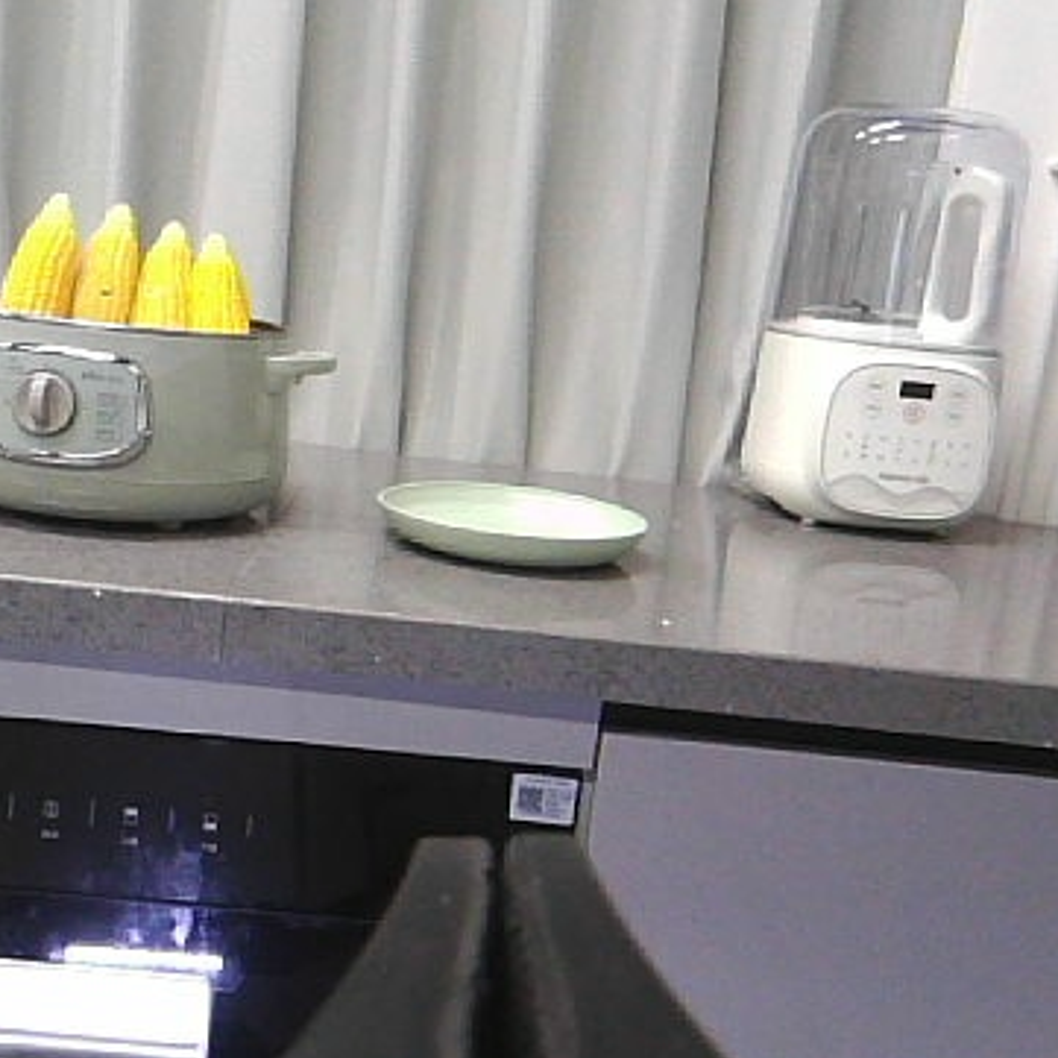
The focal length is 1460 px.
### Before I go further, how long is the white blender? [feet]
1.2 ft

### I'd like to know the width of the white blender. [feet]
0.7 ft

